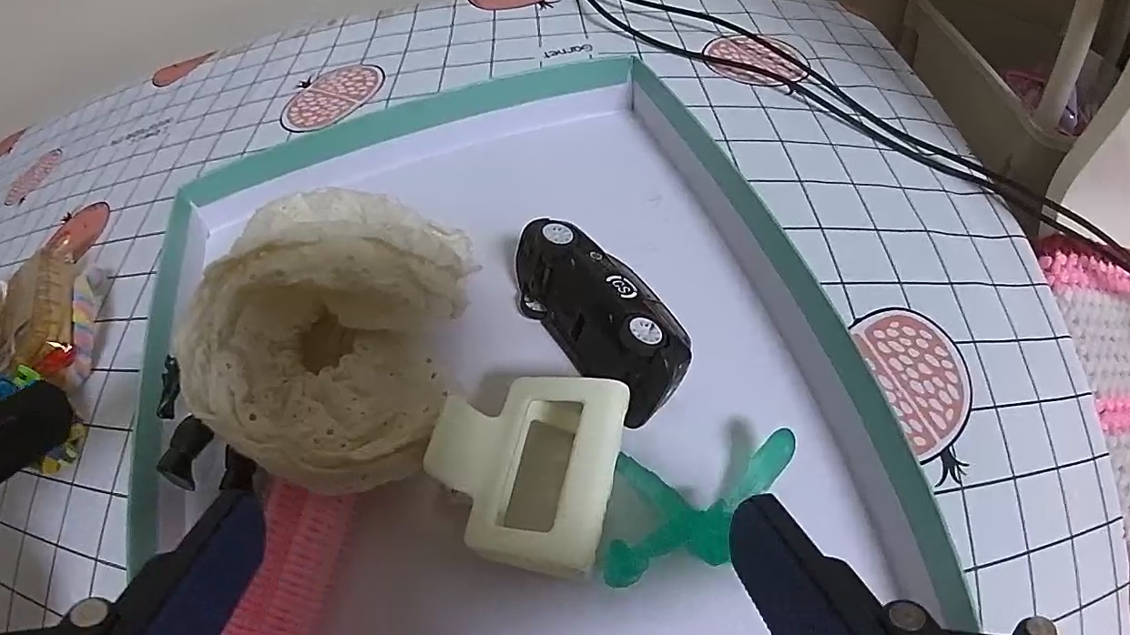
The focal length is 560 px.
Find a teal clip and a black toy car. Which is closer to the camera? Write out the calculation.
Teal clip: pixel (702, 532), depth ≈ 14.0 cm
Black toy car: pixel (591, 302), depth ≈ 16.5 cm
Depths: 14.0 < 16.5
Answer: teal clip
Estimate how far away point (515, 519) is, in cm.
13.7
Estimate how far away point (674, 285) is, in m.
0.199
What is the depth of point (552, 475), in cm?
14.2
